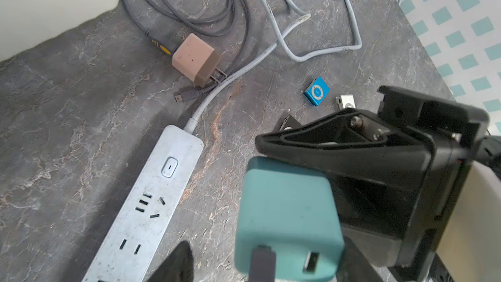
**Cropping slivers off the image's lower edge, which object is lost sooner, the power strip or the teal charger?**
The power strip.

**If you ran a tape measure from the lens to each object, which of the teal charger or the power strip would give the larger reading?**
The power strip.

**If the arm picks up the power strip and sets it down on the teal charger, is its sideways motion in the image rightward?**
Yes.

**A vertical partition drawn in the image halfway between the power strip and the teal charger splits the picture in two. Which part holds the power strip: right or left?**
Left.

**Would the power strip need a longer hook than the teal charger to pull it in to the camera?**
Yes.

**In pixel coordinates with the origin at the top-left and y increasing downward, which has the larger y value: the teal charger or the power strip?**
The power strip.

